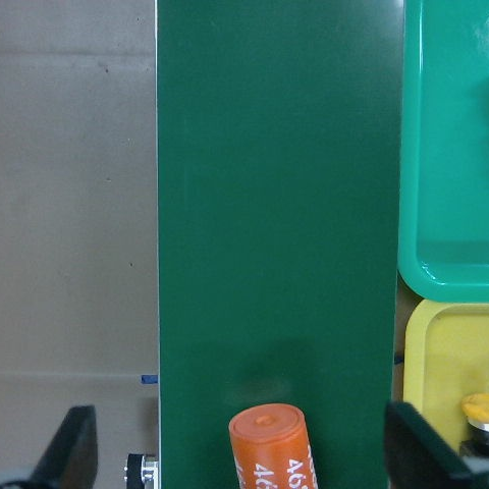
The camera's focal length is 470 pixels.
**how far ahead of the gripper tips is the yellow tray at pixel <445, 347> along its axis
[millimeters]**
Approx. 202mm.

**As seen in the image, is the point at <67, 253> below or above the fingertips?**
Above.

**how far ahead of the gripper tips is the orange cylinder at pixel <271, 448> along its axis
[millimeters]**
Approx. 91mm.

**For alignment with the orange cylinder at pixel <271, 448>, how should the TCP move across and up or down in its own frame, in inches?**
1.0in to the right, 2.4in down.

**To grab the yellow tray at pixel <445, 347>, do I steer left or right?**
Right.

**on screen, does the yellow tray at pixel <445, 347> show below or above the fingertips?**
Above.

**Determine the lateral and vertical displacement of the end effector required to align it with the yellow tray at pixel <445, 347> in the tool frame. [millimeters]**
176mm to the right, 41mm down.

